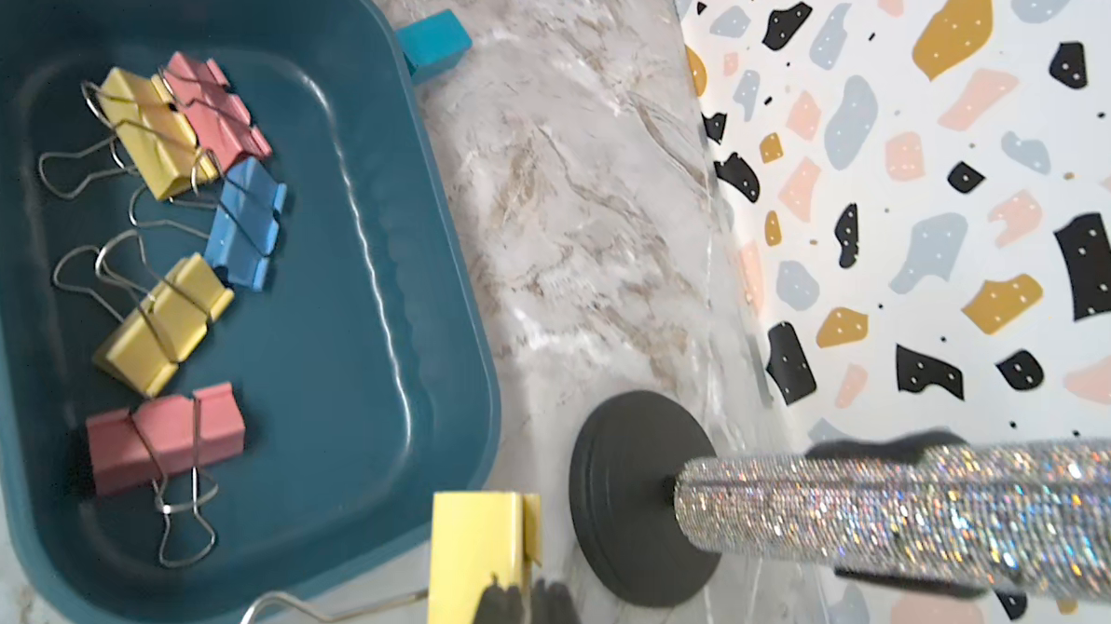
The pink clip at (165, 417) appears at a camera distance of 24.4 centimetres.
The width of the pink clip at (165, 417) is 2.9 centimetres.
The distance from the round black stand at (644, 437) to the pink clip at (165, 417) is 24.7 centimetres.
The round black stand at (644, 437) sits 36.9 centimetres from the camera.
